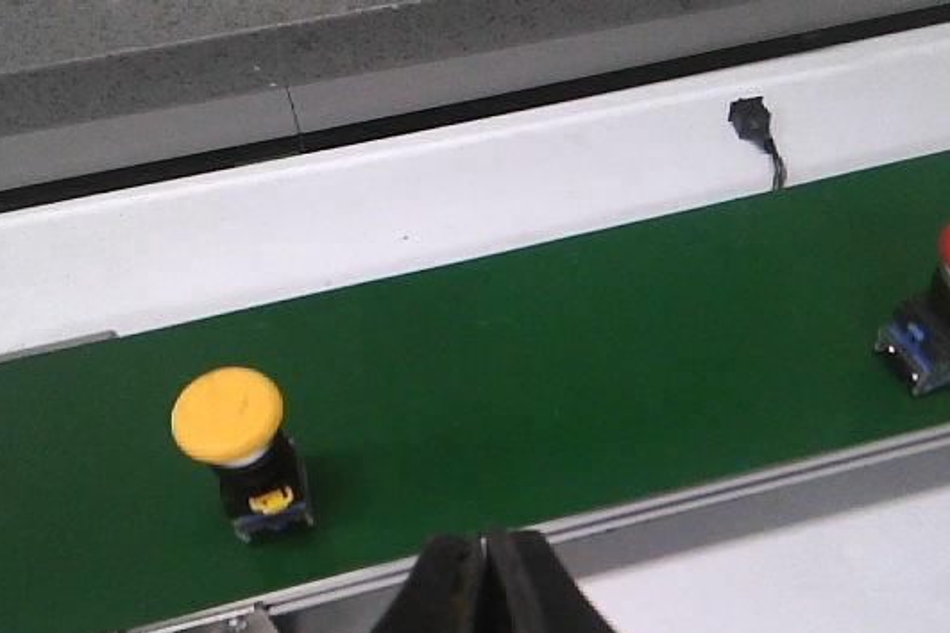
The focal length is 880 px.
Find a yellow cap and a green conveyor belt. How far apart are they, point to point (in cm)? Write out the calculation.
Yellow cap: at (229, 412), depth ≈ 30.2 cm
Green conveyor belt: at (618, 365), depth ≈ 39.1 cm
Offset across the image ≈ 14.9 cm
Depth offset = 39.1 − 30.2 = 8.9 cm
Distance = √(offset across the image² + depth offset²) = √(14.9² + 8.9²) = 17.4 cm
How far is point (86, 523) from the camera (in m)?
0.363
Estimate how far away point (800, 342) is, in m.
0.392
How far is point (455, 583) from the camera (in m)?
0.102
